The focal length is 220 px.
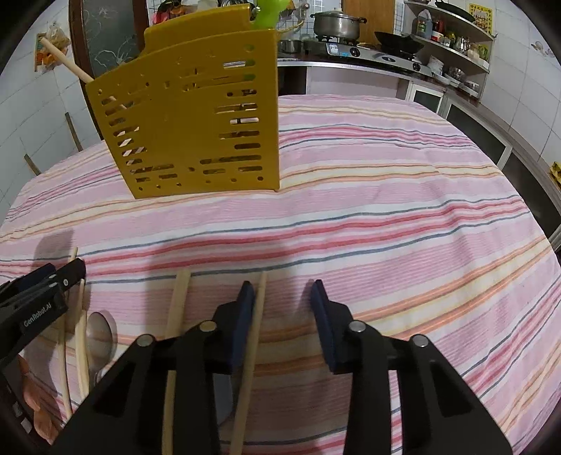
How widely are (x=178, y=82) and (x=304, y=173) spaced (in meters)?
0.131

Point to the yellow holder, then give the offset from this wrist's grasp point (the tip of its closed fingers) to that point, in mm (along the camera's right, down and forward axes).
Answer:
(189, 116), offset (-65, -117, -2)

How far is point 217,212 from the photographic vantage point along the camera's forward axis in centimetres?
16.2

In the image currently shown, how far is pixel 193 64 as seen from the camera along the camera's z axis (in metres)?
0.098

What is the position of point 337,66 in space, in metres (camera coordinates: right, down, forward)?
(0.244, -0.708, 0.716)

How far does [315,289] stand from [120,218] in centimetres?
18.3

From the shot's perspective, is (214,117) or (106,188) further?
(106,188)

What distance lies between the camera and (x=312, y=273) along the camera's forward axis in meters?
0.131

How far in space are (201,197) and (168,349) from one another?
0.438ft

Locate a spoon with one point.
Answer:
[100,331]

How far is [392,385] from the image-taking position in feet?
0.278

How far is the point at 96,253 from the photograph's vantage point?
139mm

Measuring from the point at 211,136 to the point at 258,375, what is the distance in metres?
0.158

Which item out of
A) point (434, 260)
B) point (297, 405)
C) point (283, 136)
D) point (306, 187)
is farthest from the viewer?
point (283, 136)

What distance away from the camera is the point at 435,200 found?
0.166 meters

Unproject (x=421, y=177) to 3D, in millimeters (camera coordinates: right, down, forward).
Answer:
(146, -55, 187)

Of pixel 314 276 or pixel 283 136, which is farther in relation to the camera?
pixel 283 136

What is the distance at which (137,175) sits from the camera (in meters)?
0.163

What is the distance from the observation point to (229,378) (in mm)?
90
